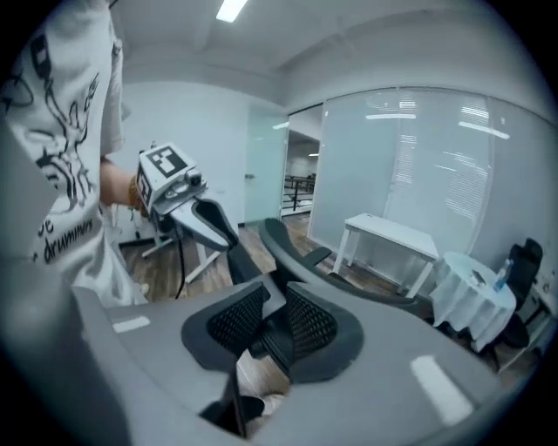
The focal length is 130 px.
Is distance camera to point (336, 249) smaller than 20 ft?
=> Yep
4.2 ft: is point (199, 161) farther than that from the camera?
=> Yep
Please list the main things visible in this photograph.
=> Person, grippers, desk, covered table, bottle, chair, glass partition
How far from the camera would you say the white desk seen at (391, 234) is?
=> ~3.2 ft
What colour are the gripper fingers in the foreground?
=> Black
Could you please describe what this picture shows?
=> A wide-angle view of an office-like room shows dark gripper fingers in the foreground, a person in a printed white shirt with a marker-bearing device on the left, and furniture before a frosted glass partition.
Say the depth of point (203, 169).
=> ~6.8 ft
